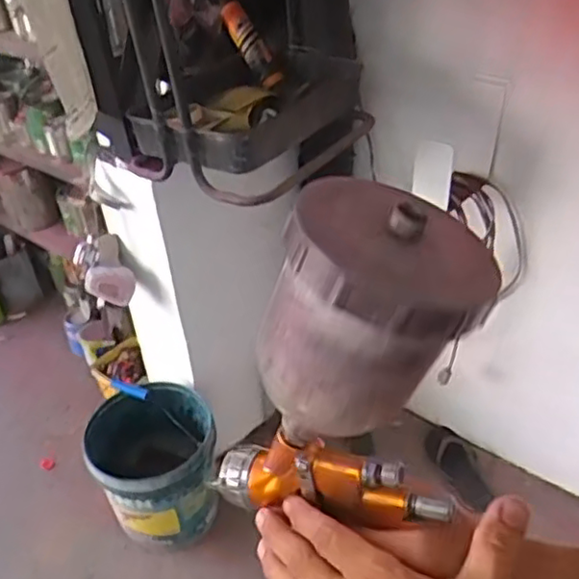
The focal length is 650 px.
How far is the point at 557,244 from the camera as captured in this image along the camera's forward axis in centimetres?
136.3

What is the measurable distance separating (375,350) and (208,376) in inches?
53.49

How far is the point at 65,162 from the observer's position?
1787 mm

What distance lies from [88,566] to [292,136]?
1.11m

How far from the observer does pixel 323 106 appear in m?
1.23

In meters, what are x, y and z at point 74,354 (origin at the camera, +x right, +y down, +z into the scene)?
(-0.761, 0.230, 2.255)

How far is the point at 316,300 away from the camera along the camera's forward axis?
11.75 inches

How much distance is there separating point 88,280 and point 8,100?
34.73 inches

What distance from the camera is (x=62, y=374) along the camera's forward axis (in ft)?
7.13

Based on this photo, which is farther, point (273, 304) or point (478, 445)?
point (478, 445)

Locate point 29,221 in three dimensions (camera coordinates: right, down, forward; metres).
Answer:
(-0.864, -0.225, 2.132)

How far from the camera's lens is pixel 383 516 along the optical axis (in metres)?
0.40

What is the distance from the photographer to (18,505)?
1733mm

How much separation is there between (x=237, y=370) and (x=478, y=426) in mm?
646

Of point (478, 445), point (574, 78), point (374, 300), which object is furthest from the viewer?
point (478, 445)

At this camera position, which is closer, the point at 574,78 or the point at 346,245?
the point at 346,245

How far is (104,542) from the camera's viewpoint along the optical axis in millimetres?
1593

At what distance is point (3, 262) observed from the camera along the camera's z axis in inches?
96.12

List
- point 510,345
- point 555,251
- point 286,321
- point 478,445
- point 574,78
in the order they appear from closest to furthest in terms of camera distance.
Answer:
point 286,321 → point 574,78 → point 555,251 → point 510,345 → point 478,445

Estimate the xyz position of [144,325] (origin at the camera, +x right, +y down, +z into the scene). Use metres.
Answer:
(-0.378, 0.095, 1.678)

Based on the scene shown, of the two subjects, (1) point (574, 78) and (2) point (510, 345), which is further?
(2) point (510, 345)

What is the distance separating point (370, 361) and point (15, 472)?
1.82m

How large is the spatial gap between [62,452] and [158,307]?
628 mm
